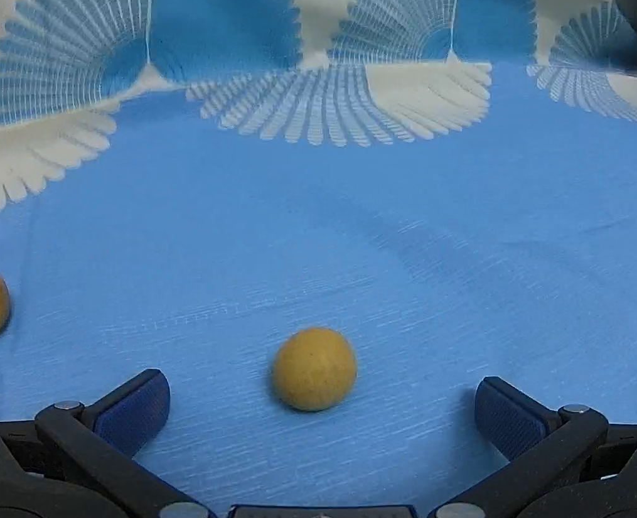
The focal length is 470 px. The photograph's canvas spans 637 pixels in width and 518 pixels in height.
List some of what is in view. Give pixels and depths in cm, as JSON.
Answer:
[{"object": "yellow fruit", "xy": [315, 368], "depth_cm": 13.6}]

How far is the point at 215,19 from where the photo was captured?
337 mm

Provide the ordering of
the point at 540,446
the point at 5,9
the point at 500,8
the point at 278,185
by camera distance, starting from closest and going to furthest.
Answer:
the point at 540,446
the point at 278,185
the point at 5,9
the point at 500,8

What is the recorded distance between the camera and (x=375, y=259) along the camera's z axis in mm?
198

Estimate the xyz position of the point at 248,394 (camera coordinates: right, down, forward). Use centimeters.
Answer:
(-2.2, 4.3, 14.5)

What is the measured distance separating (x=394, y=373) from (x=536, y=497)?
3.61 inches

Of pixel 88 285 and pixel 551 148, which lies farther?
pixel 551 148

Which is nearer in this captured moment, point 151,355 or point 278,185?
point 151,355

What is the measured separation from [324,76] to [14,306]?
0.932ft

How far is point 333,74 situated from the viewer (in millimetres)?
357

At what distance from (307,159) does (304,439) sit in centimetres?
17.1

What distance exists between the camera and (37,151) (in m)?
0.27

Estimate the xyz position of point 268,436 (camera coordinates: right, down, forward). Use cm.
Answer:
(-1.5, 5.3, 13.4)

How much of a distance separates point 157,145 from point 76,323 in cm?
14.4

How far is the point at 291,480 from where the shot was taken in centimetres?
12.3

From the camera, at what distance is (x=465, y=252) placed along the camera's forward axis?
0.20 metres

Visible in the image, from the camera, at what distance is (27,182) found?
245 mm

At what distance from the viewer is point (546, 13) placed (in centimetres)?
44.3
